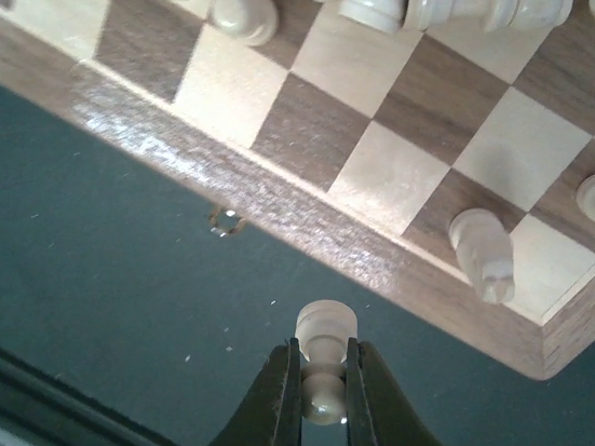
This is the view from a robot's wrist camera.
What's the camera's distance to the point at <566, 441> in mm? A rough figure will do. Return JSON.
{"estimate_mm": 204}
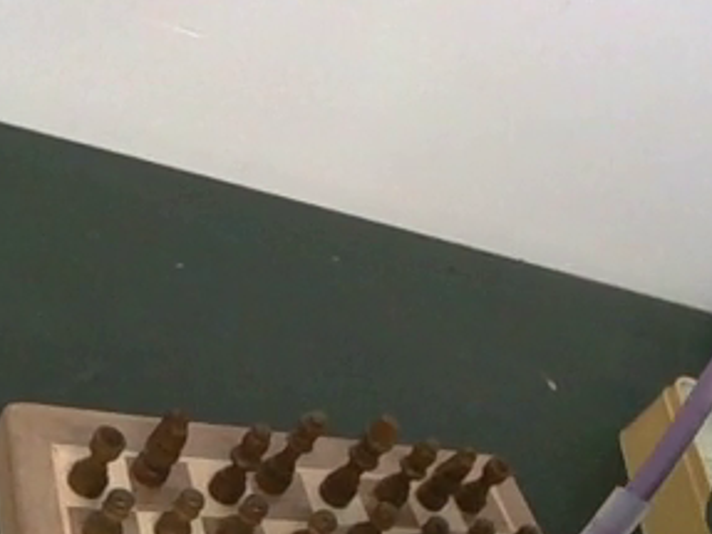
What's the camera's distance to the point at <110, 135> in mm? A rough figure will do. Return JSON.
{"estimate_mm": 672}
